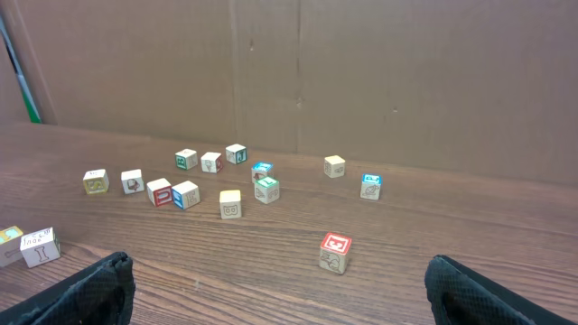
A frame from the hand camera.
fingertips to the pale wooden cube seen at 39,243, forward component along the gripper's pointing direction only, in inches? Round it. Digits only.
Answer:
8
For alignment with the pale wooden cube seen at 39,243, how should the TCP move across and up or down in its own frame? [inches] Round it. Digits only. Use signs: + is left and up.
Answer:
11, -6
